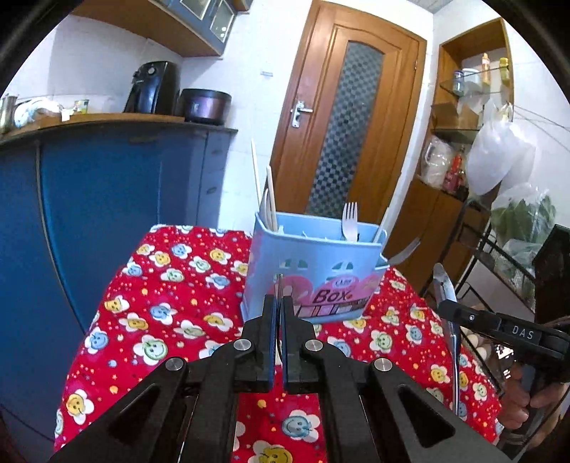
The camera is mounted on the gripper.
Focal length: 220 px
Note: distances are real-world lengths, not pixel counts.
The distance separating the spot at pixel <279, 72> and the spot at pixel <295, 282> is roughly 1415 millimetres.
Of the spot at pixel <211, 157> and the spot at pixel <314, 245>, the one sitting further away is the spot at pixel <211, 157>.
The actual distance between the spot at pixel <411, 161> and the spot at pixel <314, 245> is close to 1437 millimetres.
In this image, the depth of the spot at pixel <279, 72> is roughly 1087 millimetres.
